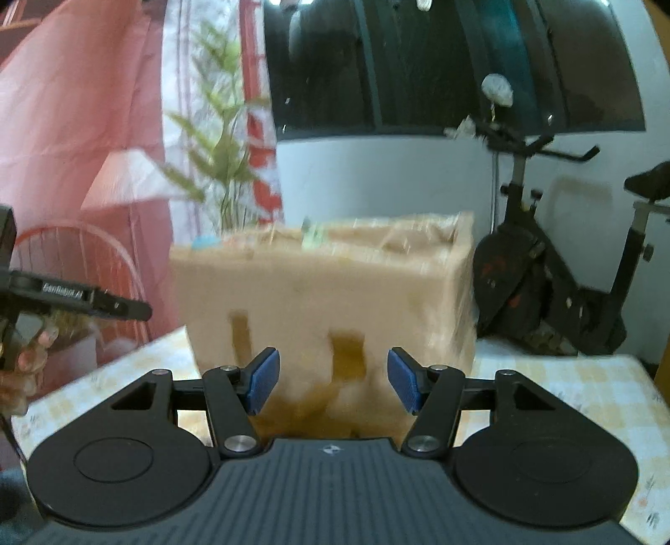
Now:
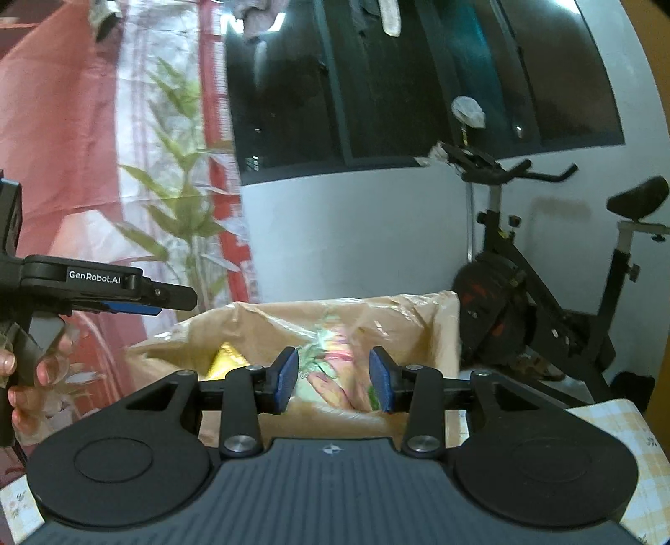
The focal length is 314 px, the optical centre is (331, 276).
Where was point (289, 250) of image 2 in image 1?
[317, 206]
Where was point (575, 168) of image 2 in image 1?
[596, 150]
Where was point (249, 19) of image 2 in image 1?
out of view
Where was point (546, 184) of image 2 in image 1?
[569, 164]
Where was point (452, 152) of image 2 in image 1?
[479, 125]
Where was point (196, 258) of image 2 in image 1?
[230, 201]
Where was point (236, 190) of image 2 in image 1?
[271, 143]
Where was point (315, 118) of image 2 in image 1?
[348, 85]
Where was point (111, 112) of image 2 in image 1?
[156, 64]
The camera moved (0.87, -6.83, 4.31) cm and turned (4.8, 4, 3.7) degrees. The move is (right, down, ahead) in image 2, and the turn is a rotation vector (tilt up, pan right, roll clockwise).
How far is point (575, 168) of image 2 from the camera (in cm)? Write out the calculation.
Match in image 1: (596, 150)
Lens distortion: too large to triangulate
Estimated depth ≈ 85.8 cm
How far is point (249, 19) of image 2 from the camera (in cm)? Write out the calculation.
Match in image 1: out of view, so can't triangulate
Estimated depth ≈ 83.0 cm
